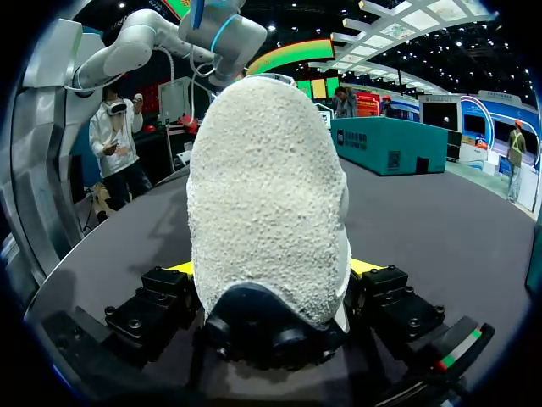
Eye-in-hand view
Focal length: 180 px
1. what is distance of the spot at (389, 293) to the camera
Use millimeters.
56 mm
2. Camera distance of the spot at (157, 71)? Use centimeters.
337.4 cm
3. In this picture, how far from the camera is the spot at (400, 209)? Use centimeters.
21.8 cm
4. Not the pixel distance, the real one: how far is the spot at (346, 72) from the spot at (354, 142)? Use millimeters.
8062 mm
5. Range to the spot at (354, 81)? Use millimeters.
5948 mm
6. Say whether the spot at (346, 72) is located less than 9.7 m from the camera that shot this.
Yes
